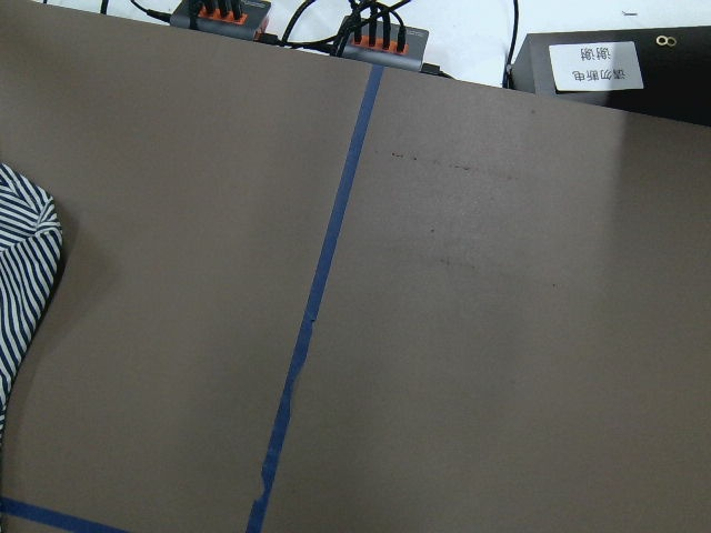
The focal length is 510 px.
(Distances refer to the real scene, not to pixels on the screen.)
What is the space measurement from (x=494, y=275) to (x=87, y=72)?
1.267ft

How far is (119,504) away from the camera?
0.360m

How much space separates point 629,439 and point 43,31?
58.5 cm

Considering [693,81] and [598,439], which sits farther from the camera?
[693,81]

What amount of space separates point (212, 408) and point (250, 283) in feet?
0.313

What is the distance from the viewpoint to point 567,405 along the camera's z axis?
0.370 meters

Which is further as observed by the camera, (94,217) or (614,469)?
(94,217)

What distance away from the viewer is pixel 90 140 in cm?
43.0

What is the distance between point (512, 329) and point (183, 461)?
258 mm

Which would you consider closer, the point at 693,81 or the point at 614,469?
the point at 614,469

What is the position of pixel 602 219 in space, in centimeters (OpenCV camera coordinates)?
(19.3, -3.6, 40.3)

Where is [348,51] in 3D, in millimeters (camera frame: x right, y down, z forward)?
(-9, -217, 523)

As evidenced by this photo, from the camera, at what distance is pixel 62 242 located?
41.0 centimetres

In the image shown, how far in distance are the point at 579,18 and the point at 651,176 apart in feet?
0.827

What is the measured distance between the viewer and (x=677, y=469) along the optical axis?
35.8 centimetres

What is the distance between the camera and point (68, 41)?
1.487 feet

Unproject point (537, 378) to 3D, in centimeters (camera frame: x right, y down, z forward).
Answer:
(13.2, 8.3, 37.5)

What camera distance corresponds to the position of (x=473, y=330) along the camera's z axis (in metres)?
0.384

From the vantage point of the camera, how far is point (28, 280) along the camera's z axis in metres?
0.394

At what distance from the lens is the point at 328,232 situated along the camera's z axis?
1.330ft

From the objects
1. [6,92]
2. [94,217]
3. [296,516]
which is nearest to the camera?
[296,516]

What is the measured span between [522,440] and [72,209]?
391 mm

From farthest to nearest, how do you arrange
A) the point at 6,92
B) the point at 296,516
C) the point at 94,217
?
the point at 6,92 > the point at 94,217 > the point at 296,516
